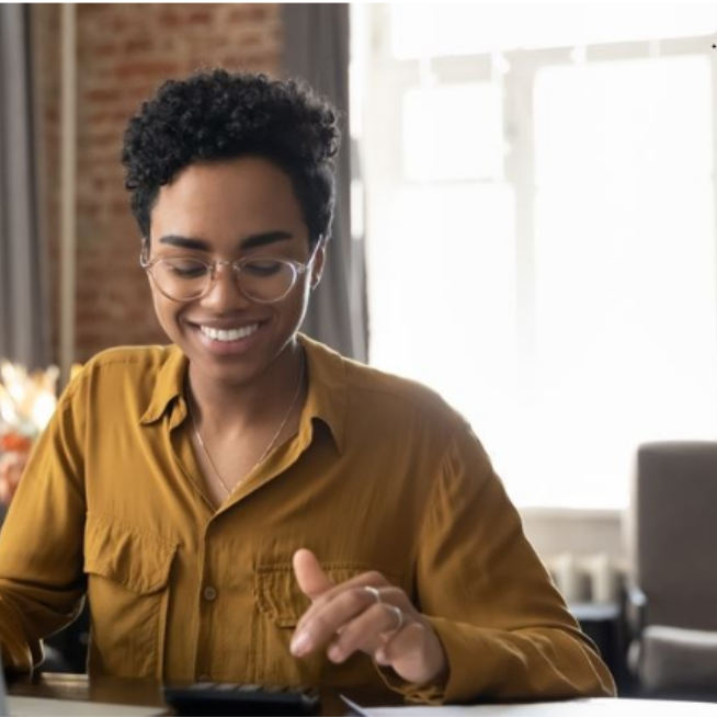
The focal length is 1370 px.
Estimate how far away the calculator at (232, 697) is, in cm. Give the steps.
Opposite edges: (165, 699), (319, 699)
Physical size ~ 13.0 cm
Apparent size = 319 - 165 = 154 px
Depth = focal length * physical size / apparent size = 1370 * 13.0 / 154 = 115.6 cm
